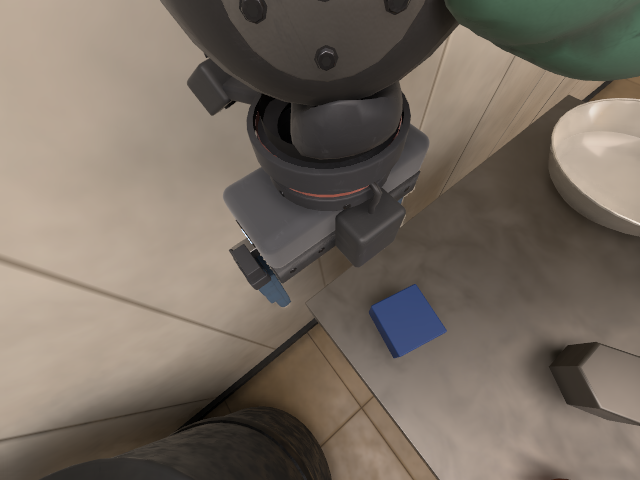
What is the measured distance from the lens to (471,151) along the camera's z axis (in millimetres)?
858

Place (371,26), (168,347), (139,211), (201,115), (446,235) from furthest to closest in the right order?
(168,347) > (446,235) > (139,211) > (201,115) > (371,26)

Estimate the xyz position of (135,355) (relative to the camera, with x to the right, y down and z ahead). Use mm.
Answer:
(-313, 196, 447)

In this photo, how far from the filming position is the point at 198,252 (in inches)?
14.34

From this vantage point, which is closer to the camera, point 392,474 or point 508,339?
point 508,339

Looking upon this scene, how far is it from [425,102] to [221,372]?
35.58 inches

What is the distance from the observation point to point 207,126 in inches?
9.74

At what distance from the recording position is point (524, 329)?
36.5cm

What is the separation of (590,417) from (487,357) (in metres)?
0.120

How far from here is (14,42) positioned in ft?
0.478

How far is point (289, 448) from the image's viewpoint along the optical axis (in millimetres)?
681

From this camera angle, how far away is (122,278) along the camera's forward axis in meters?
0.312

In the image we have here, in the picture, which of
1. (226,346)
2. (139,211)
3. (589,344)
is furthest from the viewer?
(226,346)

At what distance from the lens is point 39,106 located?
0.169 m

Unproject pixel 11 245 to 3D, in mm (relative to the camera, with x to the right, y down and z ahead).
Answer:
(-250, 4, 214)

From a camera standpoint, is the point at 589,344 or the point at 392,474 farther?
the point at 392,474

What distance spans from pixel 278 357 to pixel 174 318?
0.770m

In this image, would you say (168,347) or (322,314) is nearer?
(322,314)

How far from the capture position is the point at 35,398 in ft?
1.194

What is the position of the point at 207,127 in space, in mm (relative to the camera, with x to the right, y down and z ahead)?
(-106, -106, 248)

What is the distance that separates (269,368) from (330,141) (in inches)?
46.76

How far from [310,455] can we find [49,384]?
0.717m

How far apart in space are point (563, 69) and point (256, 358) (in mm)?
1087
